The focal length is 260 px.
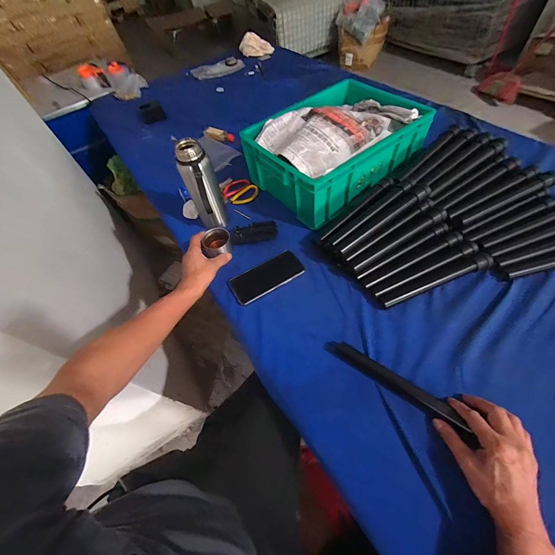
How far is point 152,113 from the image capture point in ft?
3.376

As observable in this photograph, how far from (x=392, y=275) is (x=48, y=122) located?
1.624 meters

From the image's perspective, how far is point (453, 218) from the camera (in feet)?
1.926

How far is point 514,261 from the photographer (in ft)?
1.729

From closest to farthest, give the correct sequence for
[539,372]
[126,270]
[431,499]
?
[431,499] → [539,372] → [126,270]

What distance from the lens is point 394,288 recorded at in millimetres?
537

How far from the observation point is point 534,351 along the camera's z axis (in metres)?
0.452

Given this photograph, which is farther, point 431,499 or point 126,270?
point 126,270

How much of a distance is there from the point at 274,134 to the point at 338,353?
558 mm

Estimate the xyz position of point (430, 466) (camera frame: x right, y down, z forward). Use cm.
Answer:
(21.8, 27.0, 37.8)

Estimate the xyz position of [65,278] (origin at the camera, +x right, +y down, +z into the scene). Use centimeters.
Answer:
(-49.3, 0.3, 61.5)

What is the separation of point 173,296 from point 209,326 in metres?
1.024

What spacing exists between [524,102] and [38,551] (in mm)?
2849

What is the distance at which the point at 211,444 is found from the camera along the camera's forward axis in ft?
1.578

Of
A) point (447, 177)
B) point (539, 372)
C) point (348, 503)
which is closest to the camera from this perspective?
point (348, 503)

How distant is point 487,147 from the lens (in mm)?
634

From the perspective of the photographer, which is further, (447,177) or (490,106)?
(490,106)

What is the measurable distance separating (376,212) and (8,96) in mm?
1325

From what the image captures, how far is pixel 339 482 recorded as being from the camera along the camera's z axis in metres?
0.410

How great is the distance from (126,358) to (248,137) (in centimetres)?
56.8

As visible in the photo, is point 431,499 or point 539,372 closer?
point 431,499

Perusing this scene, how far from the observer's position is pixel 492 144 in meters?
0.632

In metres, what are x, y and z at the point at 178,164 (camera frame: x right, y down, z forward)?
(-0.211, -0.240, 0.565)
